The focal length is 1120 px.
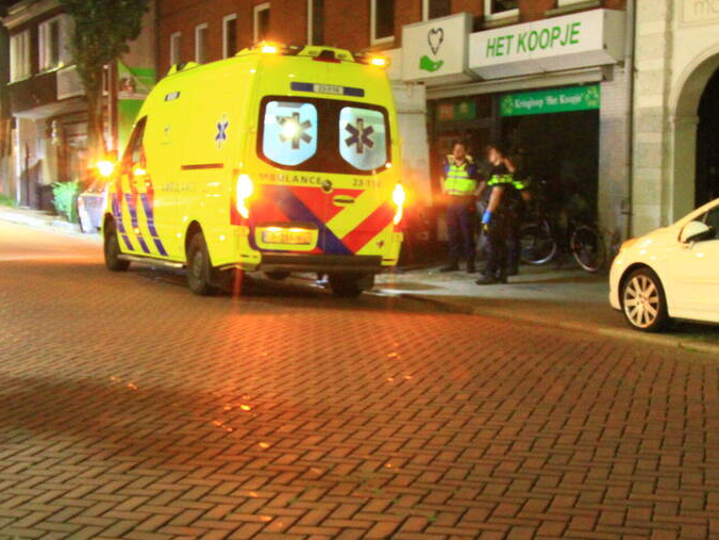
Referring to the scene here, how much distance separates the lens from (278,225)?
1296cm

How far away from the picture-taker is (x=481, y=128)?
20.9m

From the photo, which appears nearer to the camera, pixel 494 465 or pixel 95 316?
pixel 494 465

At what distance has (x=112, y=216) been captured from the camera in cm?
1712

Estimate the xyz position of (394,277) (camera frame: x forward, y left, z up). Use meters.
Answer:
(17.09, -0.53, -0.11)

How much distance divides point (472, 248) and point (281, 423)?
33.0ft

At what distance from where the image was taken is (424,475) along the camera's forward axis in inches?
231

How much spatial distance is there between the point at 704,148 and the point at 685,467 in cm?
1247

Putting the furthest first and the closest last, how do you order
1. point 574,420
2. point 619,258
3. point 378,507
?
point 619,258 > point 574,420 > point 378,507

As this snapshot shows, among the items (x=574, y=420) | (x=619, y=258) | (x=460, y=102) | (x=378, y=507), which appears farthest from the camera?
(x=460, y=102)

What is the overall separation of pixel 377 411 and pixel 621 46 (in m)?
11.4

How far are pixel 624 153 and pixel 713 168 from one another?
5.13ft

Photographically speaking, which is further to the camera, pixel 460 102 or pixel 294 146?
pixel 460 102

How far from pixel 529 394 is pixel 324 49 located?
6.57 metres

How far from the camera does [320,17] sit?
25914 mm

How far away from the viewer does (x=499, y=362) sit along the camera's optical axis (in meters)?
9.46

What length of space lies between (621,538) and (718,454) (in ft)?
5.79

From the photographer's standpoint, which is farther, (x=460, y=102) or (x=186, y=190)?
(x=460, y=102)

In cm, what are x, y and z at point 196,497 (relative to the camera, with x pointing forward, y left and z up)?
(545, 80, -111)

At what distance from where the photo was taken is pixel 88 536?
4877 mm

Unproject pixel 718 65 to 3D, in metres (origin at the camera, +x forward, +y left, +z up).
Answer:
(16.56, -5.35, 3.04)

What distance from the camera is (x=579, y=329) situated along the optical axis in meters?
11.8

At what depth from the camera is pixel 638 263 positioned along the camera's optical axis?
11.4m
